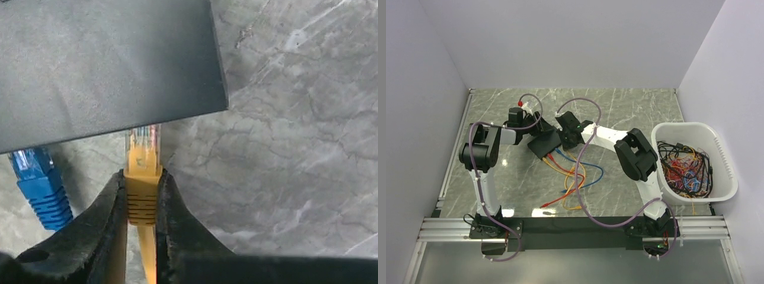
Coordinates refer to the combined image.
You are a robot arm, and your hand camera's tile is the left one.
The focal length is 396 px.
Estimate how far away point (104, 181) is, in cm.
15.5
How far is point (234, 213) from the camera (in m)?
0.15
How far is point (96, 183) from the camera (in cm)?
15.6
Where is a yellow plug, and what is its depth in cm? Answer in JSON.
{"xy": [141, 171], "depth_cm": 13.5}
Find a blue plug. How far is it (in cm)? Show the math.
Pixel: (40, 181)
Opposite edges: (24, 197), (62, 177)
Size in pixels = sqrt((62 - 24)^2 + (197 - 177)^2) = 43 px
True size ≈ 1.5 cm
Distance = focal length * true size / size in pixels = 396 * 1.5 / 43 = 13.8 cm
